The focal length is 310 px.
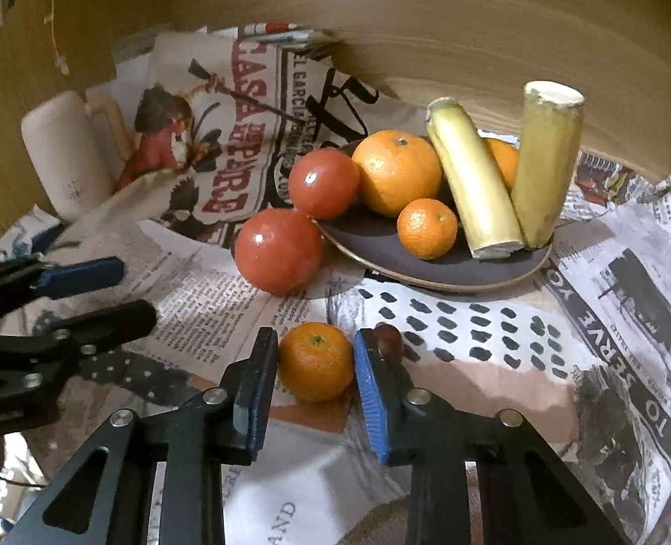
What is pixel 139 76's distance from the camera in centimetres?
27.1

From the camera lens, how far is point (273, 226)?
0.532ft

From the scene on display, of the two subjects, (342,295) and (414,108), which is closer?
(342,295)

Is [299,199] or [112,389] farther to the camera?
[299,199]

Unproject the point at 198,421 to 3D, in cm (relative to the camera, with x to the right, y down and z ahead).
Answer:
(-3.3, 3.7, 6.5)

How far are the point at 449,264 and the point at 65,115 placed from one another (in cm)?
38.1

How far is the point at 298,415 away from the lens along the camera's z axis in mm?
129

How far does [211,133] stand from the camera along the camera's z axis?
0.997 ft

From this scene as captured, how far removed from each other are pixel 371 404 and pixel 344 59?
392 millimetres

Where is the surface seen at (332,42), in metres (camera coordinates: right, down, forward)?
(0.002, -0.271, 0.295)

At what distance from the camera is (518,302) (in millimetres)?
168

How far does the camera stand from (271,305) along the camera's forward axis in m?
0.174

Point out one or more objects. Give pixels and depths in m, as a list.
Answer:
- dark plate (448, 269): 0.178 m
- wooden wall (473, 40): 0.257 m
- small mandarin (426, 228): 0.172 m
- loose mandarin (316, 361): 0.119 m
- dark grape (390, 337): 0.137 m
- tomato (323, 182): 0.177 m

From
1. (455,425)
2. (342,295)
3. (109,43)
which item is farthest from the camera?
(109,43)

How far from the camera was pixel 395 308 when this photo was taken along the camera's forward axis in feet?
0.564

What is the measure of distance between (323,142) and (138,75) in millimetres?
258

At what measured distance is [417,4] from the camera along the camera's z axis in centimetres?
24.7

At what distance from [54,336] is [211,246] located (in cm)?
14.2
